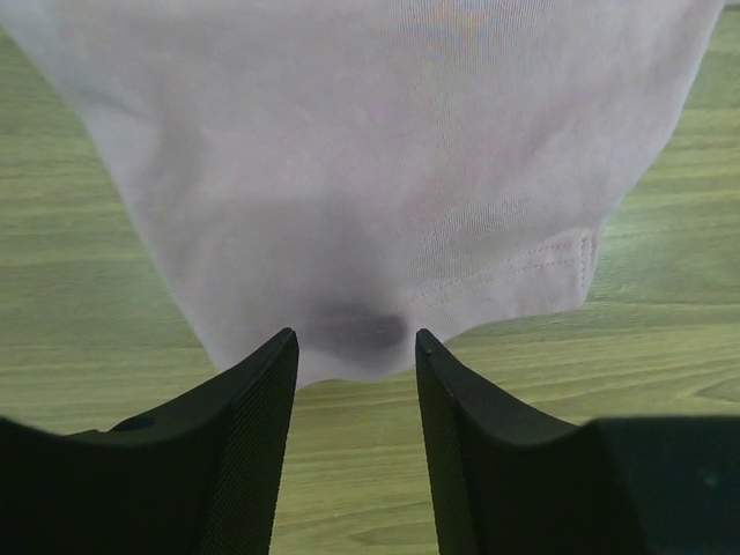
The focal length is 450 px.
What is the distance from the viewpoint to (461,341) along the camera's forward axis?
182 millimetres

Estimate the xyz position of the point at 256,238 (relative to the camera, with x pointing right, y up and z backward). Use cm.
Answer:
(-4.0, 1.5, -15.7)

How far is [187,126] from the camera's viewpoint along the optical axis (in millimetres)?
140

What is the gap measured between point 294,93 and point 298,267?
0.058m

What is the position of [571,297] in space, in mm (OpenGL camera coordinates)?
(79, -6, -178)

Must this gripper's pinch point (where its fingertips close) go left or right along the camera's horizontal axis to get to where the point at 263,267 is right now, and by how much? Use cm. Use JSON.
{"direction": "left", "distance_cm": 3.3}

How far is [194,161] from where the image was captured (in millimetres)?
145

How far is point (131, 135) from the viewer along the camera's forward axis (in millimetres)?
140

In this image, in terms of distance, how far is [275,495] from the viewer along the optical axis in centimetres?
11.4

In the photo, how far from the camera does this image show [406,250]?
16.4cm

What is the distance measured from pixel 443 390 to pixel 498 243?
8.8cm

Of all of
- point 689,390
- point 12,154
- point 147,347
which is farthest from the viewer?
point 689,390

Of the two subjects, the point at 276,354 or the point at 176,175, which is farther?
the point at 176,175

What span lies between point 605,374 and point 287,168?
0.159 m

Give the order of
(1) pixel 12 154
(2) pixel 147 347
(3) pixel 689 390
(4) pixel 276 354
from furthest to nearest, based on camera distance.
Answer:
(3) pixel 689 390, (2) pixel 147 347, (1) pixel 12 154, (4) pixel 276 354

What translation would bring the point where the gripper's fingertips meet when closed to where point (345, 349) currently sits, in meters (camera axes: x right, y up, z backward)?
(-0.005, -0.007, -0.029)

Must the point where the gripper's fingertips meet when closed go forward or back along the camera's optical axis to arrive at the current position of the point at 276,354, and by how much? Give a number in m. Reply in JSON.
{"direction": "back", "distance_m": 0.031}

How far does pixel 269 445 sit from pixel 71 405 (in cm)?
11.8

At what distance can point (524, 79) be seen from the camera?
0.144 m

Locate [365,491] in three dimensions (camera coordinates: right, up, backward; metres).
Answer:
(-0.003, -0.097, -0.209)

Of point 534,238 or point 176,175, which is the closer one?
point 176,175

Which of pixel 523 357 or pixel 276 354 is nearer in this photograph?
pixel 276 354

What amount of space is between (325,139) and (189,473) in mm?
112

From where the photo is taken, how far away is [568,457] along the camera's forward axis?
3.9cm

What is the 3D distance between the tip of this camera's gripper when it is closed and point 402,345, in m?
0.036

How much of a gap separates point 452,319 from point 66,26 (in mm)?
155

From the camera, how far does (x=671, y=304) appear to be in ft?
0.609
